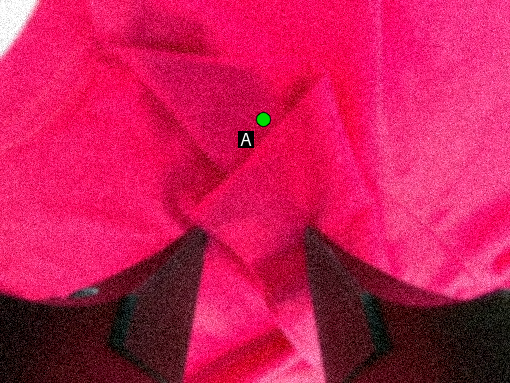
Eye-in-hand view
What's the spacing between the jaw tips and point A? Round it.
5 centimetres
